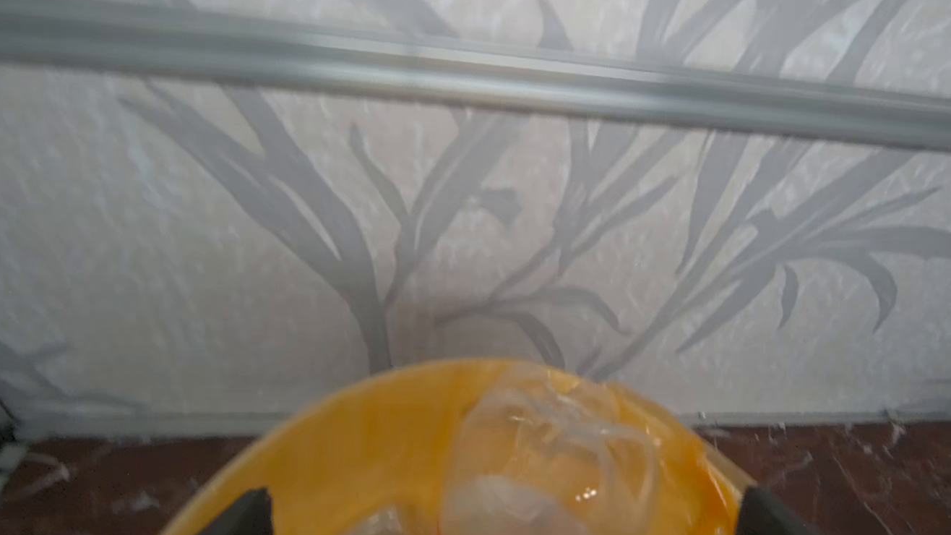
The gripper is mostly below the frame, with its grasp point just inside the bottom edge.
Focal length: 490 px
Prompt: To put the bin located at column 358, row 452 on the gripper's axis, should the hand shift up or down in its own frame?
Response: Go down.

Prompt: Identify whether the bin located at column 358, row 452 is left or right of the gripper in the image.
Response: My answer: left.

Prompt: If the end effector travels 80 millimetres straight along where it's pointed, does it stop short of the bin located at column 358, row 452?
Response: Yes.

